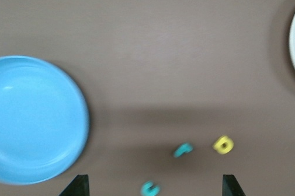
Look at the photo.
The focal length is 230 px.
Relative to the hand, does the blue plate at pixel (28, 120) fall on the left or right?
The blue plate at pixel (28, 120)? left.
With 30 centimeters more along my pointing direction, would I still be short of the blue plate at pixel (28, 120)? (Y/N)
N
